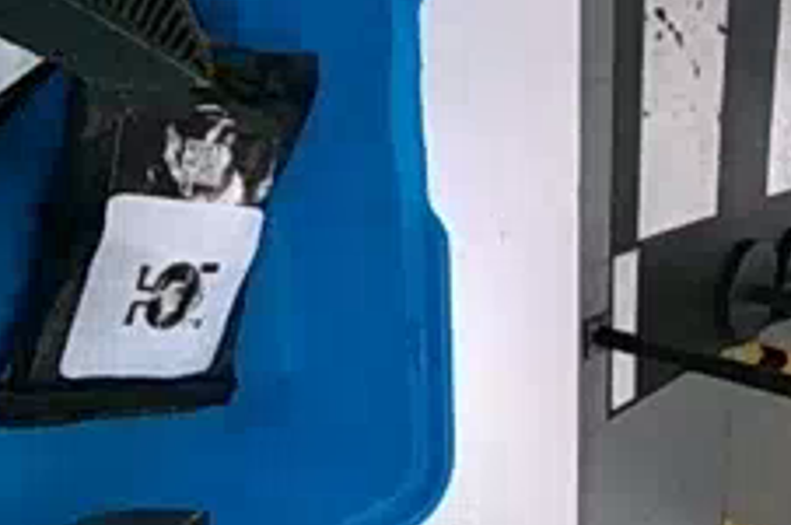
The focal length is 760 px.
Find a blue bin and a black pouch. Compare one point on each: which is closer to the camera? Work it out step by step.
Blue bin: at (316, 467), depth ≈ 30.7 cm
Black pouch: at (152, 232), depth ≈ 23.5 cm
Compare the depths: 23.5 < 30.7
Closer: black pouch
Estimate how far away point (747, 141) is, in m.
2.247
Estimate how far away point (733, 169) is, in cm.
221.9
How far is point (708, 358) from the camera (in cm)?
164.7
